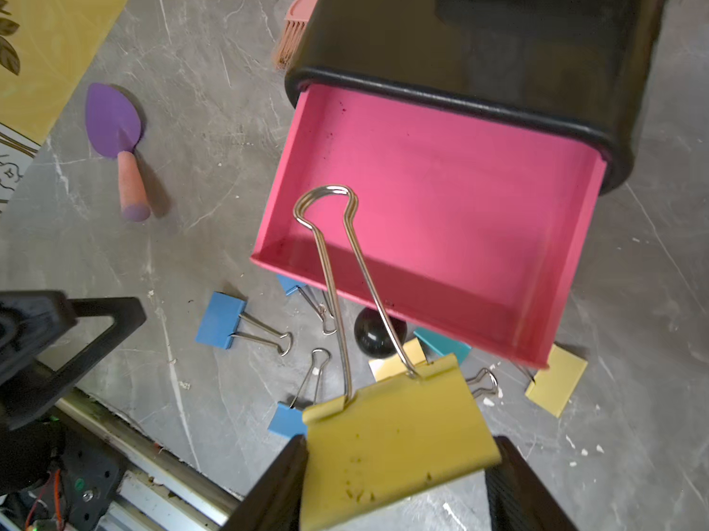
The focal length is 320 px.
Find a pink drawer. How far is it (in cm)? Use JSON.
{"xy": [478, 194], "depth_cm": 19.7}
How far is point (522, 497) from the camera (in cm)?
7.0
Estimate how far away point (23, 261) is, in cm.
40.5
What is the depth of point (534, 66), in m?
0.15
